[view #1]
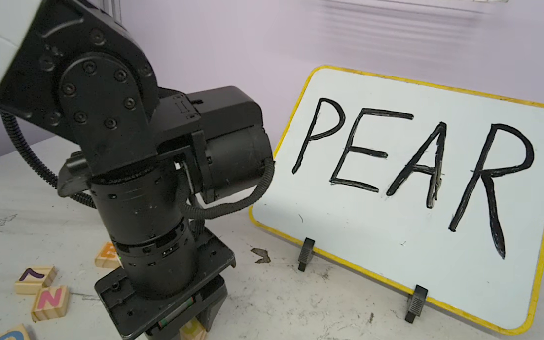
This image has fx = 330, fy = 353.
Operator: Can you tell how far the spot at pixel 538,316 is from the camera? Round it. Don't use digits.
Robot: Forty-three centimetres
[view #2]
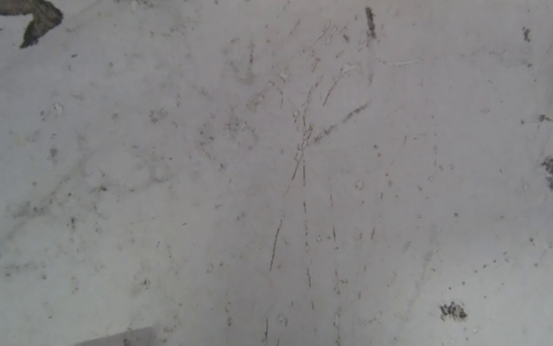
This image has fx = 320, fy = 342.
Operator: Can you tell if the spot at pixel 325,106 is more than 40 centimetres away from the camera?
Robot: No
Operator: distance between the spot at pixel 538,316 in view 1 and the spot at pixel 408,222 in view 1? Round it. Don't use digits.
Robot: Nineteen centimetres
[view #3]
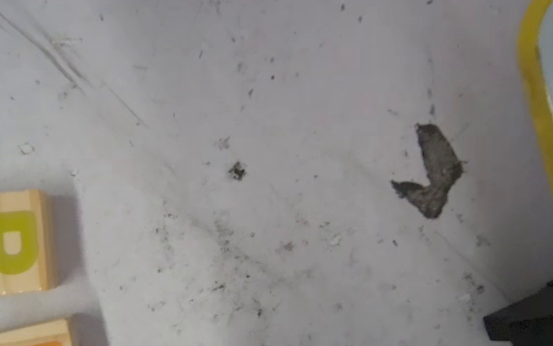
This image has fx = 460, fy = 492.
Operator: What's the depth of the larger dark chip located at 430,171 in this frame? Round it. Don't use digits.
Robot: Eighteen centimetres
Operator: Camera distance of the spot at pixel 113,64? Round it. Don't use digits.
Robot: Sixteen centimetres
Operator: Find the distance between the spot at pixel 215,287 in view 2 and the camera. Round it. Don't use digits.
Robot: Thirteen centimetres
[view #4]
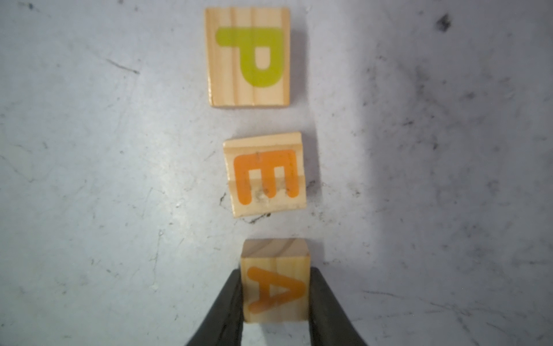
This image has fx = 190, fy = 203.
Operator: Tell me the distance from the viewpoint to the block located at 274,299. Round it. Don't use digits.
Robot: Eight centimetres
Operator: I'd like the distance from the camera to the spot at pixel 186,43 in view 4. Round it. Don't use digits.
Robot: Eight centimetres
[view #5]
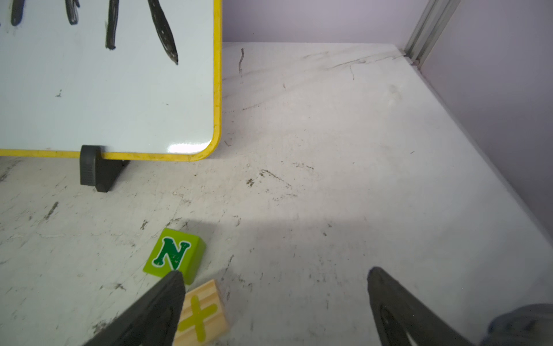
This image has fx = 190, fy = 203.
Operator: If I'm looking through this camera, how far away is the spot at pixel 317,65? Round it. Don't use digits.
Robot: Thirty-one centimetres
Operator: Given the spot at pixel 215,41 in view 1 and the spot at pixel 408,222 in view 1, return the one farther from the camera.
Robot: The spot at pixel 215,41 in view 1
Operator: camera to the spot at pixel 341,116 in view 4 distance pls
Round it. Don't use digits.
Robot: Nine centimetres
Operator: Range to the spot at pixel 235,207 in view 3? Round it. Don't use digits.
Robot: Seventeen centimetres
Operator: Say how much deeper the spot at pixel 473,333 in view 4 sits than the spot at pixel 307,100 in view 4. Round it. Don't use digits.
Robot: Two centimetres
